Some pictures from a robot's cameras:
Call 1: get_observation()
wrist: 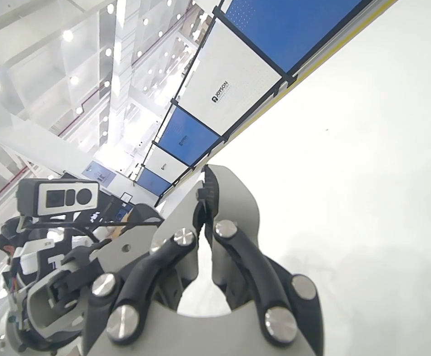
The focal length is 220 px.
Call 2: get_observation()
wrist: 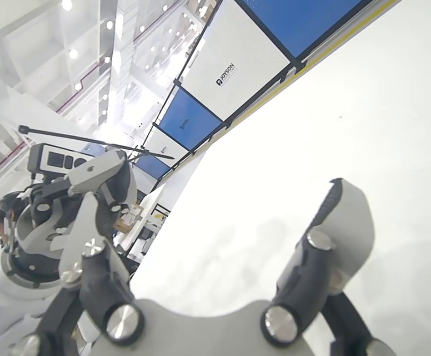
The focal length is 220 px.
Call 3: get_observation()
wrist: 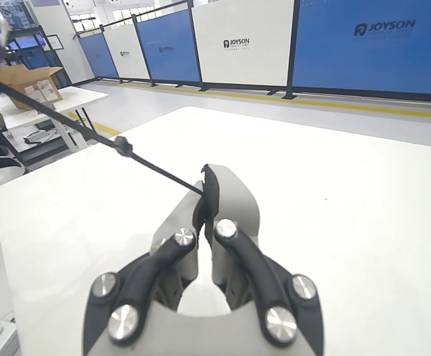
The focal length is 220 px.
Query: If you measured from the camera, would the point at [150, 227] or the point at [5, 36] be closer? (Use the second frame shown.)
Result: the point at [150, 227]
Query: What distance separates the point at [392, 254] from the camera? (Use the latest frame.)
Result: 0.22 meters
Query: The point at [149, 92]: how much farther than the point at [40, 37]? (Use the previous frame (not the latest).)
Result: 1.65 meters
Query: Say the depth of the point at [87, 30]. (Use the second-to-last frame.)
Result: 5.26 meters
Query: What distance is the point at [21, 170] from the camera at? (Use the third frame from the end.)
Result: 5.76 meters
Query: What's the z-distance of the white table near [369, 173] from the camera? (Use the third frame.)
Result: 0.32 meters
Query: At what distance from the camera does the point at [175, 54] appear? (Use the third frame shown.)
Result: 2.94 meters
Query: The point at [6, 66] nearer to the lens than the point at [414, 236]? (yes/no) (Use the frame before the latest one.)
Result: no
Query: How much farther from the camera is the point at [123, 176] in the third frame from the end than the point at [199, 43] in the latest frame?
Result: 2.70 meters
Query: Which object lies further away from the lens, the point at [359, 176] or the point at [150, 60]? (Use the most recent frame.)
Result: the point at [150, 60]
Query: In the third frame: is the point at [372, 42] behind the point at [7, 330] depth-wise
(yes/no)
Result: yes
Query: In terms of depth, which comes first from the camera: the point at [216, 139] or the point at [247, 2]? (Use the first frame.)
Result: the point at [247, 2]
